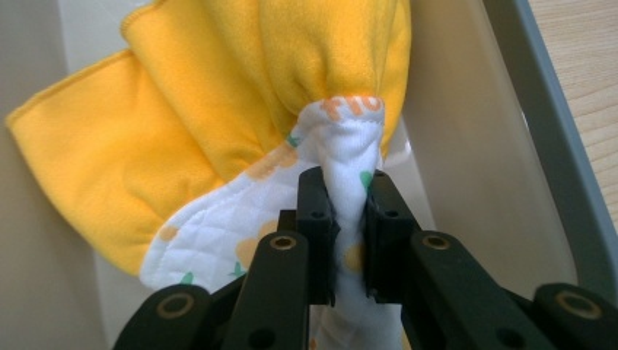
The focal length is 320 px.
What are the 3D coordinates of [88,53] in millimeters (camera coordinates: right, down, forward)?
(-122, -67, 173)

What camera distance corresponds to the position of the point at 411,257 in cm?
7.1

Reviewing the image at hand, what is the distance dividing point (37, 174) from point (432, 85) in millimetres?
169

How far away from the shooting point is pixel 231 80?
4.79 inches

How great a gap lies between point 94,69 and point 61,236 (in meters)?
0.074

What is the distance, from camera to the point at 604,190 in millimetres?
186

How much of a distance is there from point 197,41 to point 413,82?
102 mm

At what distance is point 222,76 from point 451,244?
0.323 ft

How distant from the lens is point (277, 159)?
106mm

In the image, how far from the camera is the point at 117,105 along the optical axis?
0.427 feet

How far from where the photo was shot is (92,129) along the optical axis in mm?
127

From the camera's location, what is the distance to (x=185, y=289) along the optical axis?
2.39 inches

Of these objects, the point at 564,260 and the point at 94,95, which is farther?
the point at 94,95

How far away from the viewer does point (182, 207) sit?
126mm

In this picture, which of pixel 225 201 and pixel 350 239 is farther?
pixel 225 201

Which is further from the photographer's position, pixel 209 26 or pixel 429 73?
pixel 429 73

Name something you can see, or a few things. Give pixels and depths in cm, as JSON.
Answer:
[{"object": "bin", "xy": [512, 146], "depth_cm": 10.6}, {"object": "cloth", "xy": [220, 102], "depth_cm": 12.3}]

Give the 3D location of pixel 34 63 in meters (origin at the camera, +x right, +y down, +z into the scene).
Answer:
(-0.129, -0.052, 0.147)
